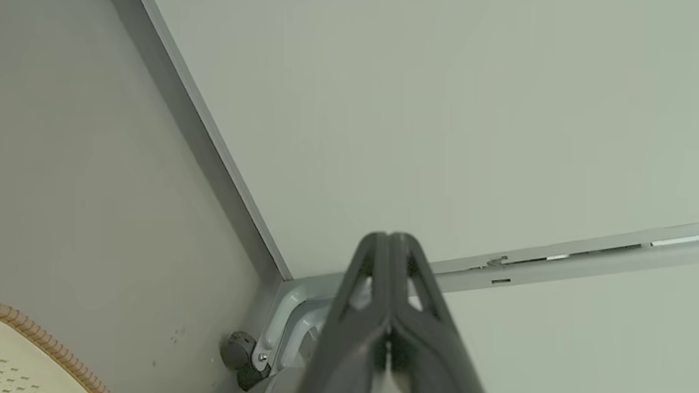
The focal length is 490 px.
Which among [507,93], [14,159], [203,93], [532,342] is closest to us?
[14,159]

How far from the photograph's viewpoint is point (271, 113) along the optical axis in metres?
0.796

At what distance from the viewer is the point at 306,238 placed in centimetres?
92.7

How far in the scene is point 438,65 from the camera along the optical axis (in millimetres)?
711

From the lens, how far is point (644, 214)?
781mm

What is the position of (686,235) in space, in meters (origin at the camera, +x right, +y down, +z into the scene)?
(0.576, 0.066, 0.793)

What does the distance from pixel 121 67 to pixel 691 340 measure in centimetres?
113.3

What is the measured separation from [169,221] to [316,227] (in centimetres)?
25.6

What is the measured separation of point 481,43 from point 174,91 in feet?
1.700

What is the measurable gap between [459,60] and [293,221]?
41.2cm

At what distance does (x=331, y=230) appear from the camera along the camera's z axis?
35.67 inches

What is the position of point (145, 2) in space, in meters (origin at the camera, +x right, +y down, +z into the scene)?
(-0.297, -0.284, 0.738)

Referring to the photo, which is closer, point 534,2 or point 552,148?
point 534,2

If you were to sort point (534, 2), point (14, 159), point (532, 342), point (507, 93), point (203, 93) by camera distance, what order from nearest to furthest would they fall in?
point (14, 159) → point (534, 2) → point (507, 93) → point (203, 93) → point (532, 342)

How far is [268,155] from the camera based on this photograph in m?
0.841

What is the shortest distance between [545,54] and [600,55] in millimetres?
74

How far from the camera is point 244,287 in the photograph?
954 mm

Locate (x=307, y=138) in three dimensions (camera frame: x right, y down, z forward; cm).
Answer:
(-6.6, -9.6, 81.1)

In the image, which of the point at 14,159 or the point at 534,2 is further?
the point at 534,2

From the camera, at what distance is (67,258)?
1.989 feet

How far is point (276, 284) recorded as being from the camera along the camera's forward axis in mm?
1074

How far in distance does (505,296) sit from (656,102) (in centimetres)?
43.1

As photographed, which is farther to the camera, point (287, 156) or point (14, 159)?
point (287, 156)
